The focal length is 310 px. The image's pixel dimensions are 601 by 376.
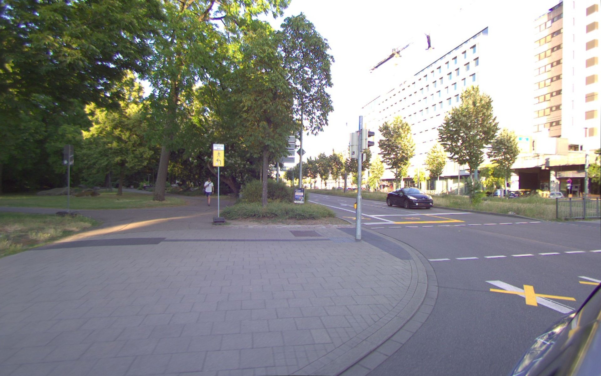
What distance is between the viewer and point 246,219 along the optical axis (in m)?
12.5

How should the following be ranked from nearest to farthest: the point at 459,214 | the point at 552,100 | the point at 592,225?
1. the point at 592,225
2. the point at 459,214
3. the point at 552,100

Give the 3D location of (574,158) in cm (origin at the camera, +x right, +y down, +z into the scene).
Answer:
(3824, -340, 4267)

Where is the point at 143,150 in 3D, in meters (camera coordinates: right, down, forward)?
(-15.74, -3.38, 31.95)

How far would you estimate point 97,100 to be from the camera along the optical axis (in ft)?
33.0

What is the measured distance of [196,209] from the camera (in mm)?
17290

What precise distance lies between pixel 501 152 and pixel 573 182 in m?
19.3

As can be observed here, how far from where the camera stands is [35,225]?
10.2 m

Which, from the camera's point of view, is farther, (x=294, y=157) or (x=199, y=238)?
(x=294, y=157)

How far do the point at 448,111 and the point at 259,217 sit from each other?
47.9 ft

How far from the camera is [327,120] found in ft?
50.5

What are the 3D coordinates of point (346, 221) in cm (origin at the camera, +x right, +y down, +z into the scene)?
(204, 145, 1274)

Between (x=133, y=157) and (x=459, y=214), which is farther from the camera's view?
(x=133, y=157)

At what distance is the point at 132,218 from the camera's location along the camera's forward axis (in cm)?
1238

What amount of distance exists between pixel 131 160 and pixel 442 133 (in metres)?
28.2

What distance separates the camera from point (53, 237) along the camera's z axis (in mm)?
8639

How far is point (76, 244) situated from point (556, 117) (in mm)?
75815

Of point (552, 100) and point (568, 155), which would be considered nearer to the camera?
point (568, 155)

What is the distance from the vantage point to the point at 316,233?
388 inches

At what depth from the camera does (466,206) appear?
18.8m

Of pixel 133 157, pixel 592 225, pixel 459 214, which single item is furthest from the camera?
pixel 133 157

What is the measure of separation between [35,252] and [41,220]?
6.10 m

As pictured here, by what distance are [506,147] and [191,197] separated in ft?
112
